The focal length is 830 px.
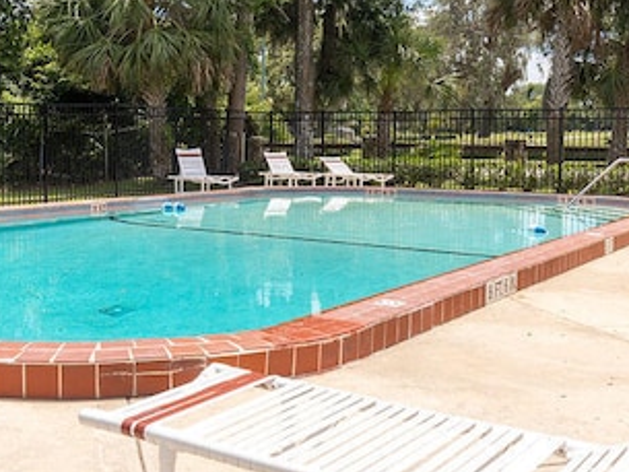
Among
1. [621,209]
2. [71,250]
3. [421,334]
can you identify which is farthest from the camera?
[621,209]

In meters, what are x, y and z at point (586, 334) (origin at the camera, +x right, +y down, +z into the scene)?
(1.49, 0.54, 4.83)

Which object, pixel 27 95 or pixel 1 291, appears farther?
pixel 27 95

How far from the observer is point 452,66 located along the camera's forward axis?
116ft

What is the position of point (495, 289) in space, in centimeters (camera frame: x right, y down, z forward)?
(119, 35, 571)

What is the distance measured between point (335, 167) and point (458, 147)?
5.11 m

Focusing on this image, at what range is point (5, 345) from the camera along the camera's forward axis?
3712 mm

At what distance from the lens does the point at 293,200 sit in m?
14.2

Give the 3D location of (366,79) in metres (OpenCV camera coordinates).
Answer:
(1.32, -4.06, 21.53)

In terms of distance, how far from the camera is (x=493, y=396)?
11.9 feet

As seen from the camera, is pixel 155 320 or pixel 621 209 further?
pixel 621 209

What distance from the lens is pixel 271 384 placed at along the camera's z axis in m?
2.68

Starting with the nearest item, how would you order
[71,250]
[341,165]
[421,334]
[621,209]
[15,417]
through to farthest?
[15,417]
[421,334]
[71,250]
[621,209]
[341,165]

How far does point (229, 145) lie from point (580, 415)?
1408 cm

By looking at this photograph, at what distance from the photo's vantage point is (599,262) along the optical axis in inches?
299

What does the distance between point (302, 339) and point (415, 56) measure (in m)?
18.1

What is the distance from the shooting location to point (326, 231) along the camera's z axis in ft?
33.4

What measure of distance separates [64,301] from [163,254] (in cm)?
228

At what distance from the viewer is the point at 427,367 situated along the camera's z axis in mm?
4047

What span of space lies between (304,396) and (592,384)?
1.82m

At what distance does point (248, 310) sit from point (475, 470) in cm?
411

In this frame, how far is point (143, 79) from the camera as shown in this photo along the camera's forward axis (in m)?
14.2

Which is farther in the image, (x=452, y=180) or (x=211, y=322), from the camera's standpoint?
(x=452, y=180)
